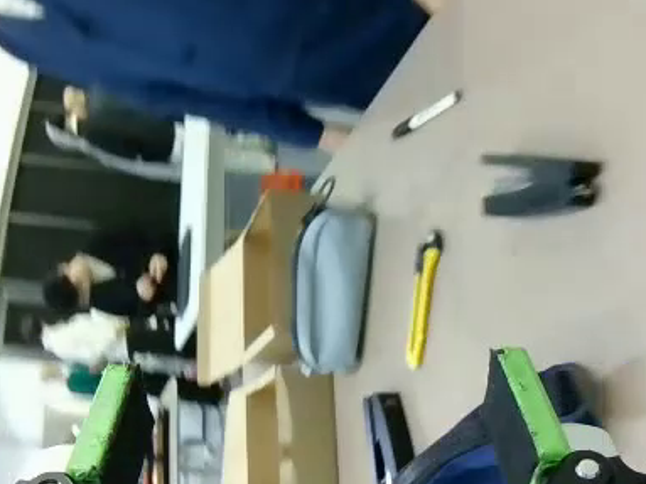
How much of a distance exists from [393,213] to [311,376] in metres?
0.274

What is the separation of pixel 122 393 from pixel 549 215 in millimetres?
420

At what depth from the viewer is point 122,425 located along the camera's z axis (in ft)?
0.393

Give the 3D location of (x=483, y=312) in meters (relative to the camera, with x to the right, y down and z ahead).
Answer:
(0.148, 0.066, 0.551)

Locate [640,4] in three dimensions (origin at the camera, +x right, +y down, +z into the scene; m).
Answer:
(0.236, -0.170, 0.385)

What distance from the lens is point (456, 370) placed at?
0.585 meters

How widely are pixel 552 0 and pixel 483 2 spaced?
11.2cm

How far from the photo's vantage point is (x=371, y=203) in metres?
0.801

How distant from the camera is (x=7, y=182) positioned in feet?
17.852

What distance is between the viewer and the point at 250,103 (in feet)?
3.108

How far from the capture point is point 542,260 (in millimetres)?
480

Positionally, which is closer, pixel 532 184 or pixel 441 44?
pixel 532 184

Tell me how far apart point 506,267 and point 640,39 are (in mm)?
226

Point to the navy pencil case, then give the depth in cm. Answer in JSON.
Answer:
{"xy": [456, 479], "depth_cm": 43.3}

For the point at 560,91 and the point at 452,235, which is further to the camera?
the point at 452,235

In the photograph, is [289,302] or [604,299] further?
[289,302]

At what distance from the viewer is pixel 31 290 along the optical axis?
6001mm

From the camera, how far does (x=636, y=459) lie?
0.360 meters
